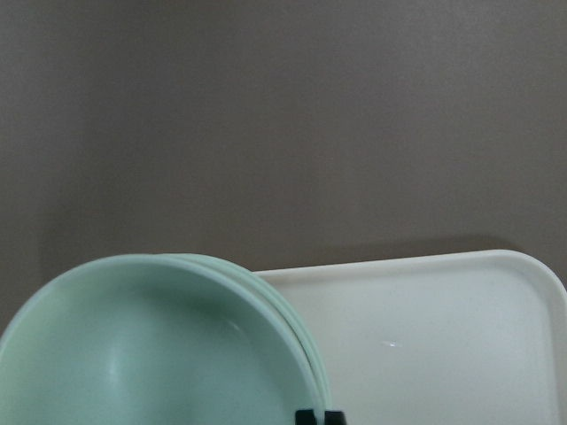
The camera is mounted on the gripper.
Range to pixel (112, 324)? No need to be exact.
roughly 21 cm
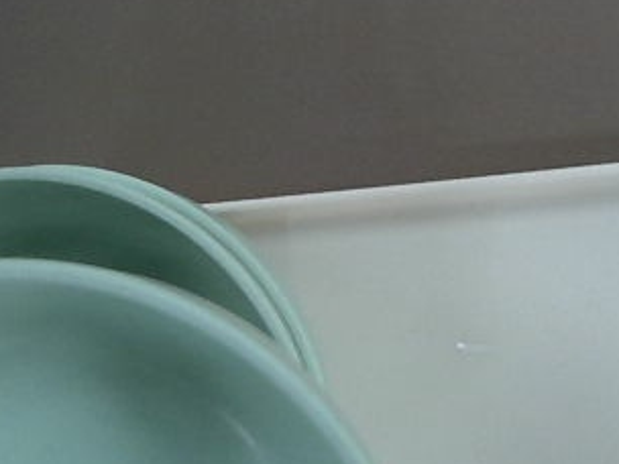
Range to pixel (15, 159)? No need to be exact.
roughly 30 cm
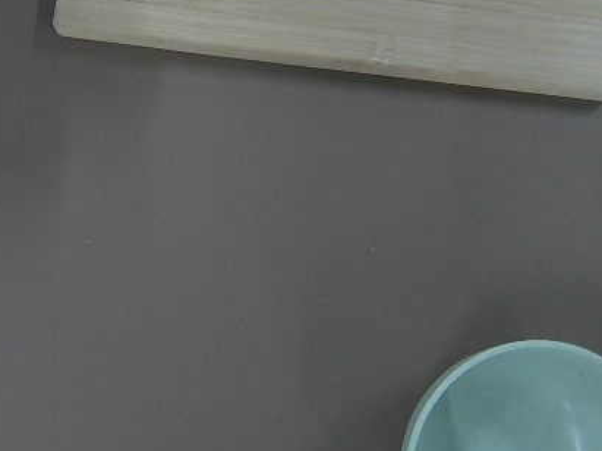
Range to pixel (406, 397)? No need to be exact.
roughly 39 cm
